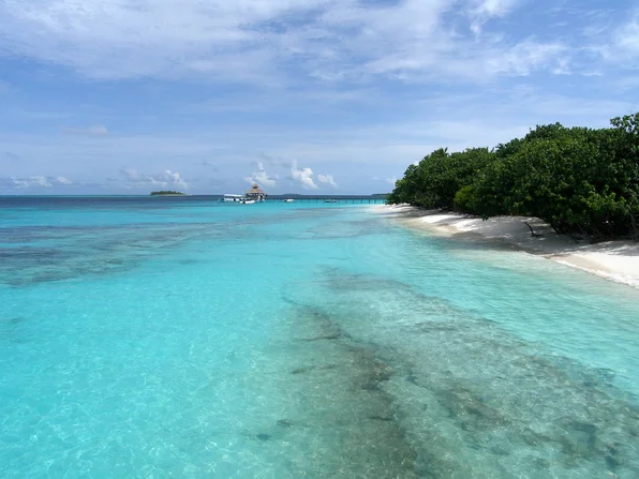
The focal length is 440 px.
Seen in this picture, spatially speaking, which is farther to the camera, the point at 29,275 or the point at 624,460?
the point at 29,275

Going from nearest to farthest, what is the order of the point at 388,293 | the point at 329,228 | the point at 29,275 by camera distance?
the point at 388,293
the point at 29,275
the point at 329,228

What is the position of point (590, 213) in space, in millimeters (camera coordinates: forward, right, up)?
(18983, 11613, 1102)

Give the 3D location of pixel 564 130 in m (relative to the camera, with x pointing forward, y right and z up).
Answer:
(32.34, 17.91, 7.99)

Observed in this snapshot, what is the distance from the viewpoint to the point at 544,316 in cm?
1126

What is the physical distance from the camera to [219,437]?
6148mm

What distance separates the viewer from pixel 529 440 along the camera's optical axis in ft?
19.2

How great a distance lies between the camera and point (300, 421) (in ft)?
21.2

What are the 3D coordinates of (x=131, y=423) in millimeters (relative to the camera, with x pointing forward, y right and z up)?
(6551, -2784, -2730)

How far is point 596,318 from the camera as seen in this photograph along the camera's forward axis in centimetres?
1090

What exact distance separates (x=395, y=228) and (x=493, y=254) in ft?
56.4

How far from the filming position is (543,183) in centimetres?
2112

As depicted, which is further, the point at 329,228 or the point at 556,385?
the point at 329,228

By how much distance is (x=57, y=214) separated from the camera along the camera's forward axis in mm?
70944

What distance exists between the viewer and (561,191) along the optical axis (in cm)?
2030

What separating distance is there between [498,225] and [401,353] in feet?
88.3

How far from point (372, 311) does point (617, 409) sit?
617cm

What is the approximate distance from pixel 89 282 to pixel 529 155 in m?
21.3

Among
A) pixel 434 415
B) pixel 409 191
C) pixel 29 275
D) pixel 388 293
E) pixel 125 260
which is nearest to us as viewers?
pixel 434 415

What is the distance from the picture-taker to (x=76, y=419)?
670cm

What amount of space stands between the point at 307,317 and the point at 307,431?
17.7ft

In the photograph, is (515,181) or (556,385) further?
(515,181)

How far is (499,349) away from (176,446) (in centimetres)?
642
